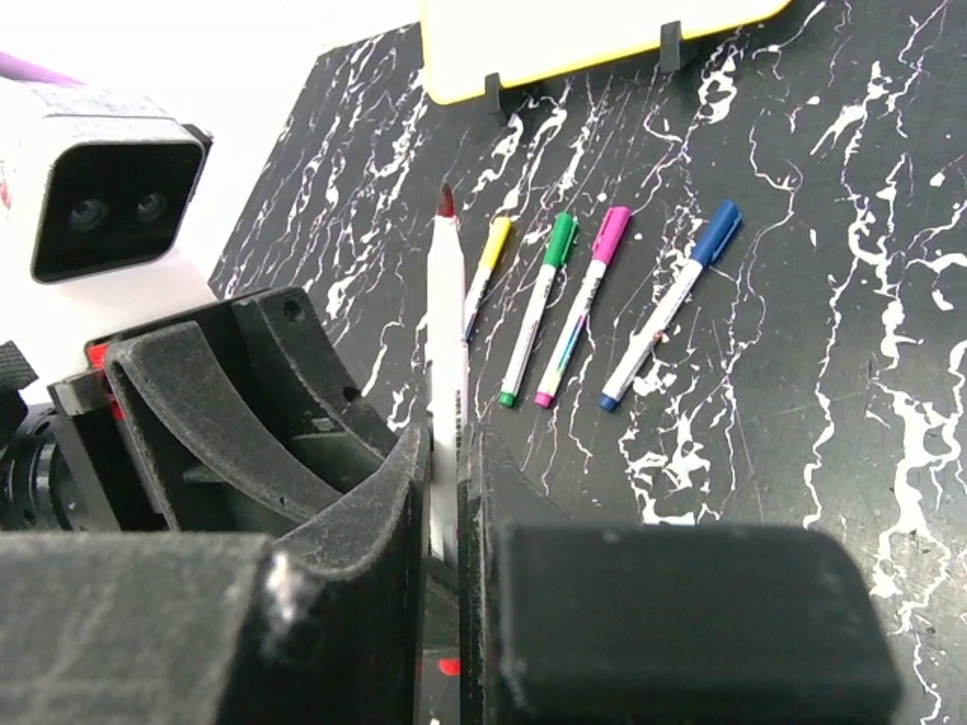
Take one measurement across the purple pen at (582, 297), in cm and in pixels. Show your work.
Real size ≈ 13.9 cm
Edge pixels: (538, 405), (621, 207)
Apparent size = sqrt((621 - 538)^2 + (405 - 207)^2) = 215 px
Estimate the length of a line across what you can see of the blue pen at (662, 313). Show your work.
Real size ≈ 13.8 cm
Edge pixels: (601, 405), (736, 206)
Apparent size = sqrt((736 - 601)^2 + (405 - 206)^2) = 240 px
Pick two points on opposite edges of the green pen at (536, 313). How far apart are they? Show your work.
Real size ≈ 13.8 cm
Edge pixels: (507, 405), (569, 215)
Apparent size = sqrt((569 - 507)^2 + (405 - 215)^2) = 200 px
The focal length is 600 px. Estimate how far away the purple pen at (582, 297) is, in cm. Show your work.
Depth = focal length * real size / apparent size = 600 * 13.9 / 215 = 38.8 cm
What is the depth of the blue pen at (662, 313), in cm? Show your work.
Depth = focal length * real size / apparent size = 600 * 13.8 / 240 = 34.5 cm
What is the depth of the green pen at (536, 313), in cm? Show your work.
Depth = focal length * real size / apparent size = 600 * 13.8 / 200 = 41.4 cm
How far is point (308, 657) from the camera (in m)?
0.044
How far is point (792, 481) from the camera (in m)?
0.277
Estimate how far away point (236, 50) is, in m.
0.727
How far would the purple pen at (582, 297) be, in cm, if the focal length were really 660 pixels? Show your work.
Depth = focal length * real size / apparent size = 660 * 13.9 / 215 = 42.7 cm
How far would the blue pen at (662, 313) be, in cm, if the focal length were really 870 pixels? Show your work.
Depth = focal length * real size / apparent size = 870 * 13.8 / 240 = 50.0 cm
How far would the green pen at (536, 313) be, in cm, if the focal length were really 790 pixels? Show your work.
Depth = focal length * real size / apparent size = 790 * 13.8 / 200 = 54.5 cm
